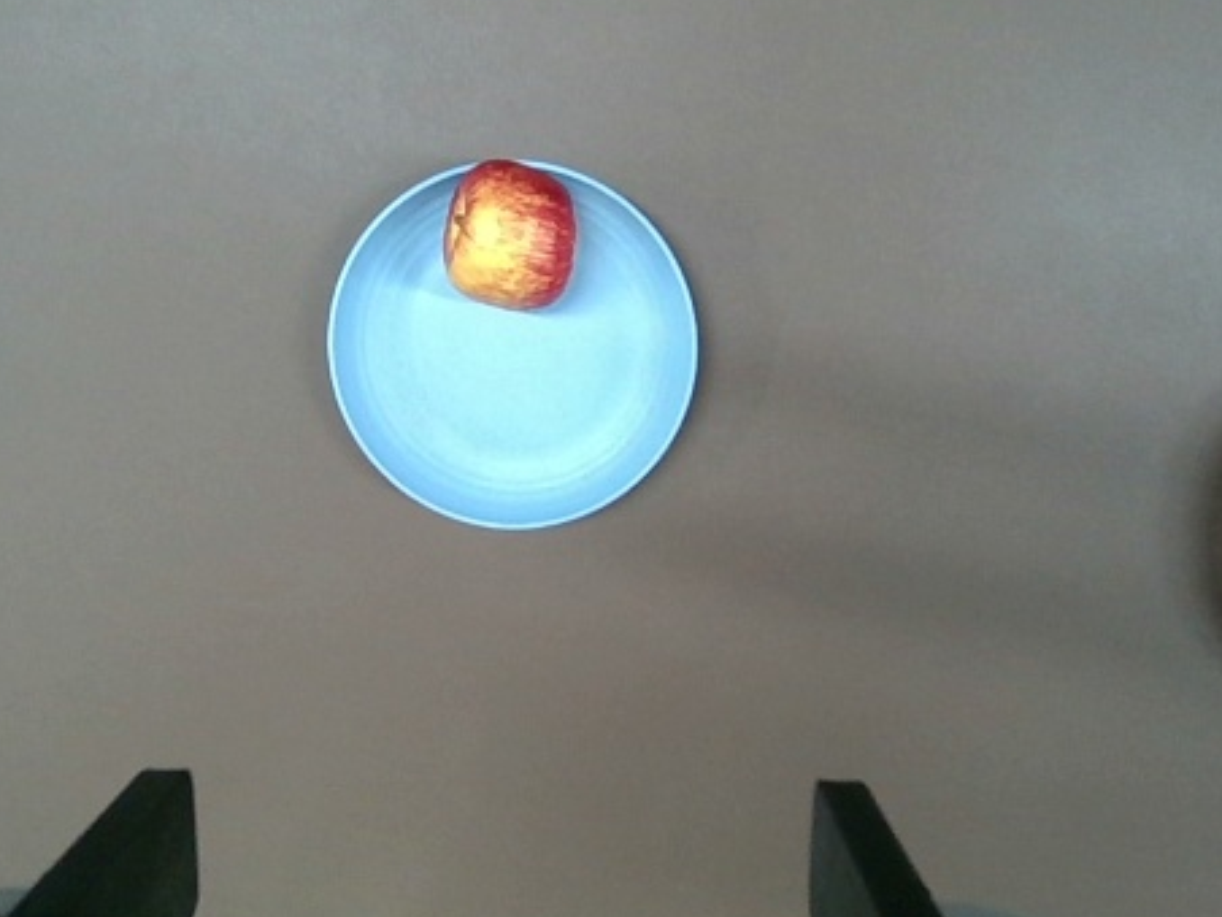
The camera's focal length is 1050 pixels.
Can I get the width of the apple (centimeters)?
6.6
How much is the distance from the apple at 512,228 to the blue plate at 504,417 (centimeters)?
12.3
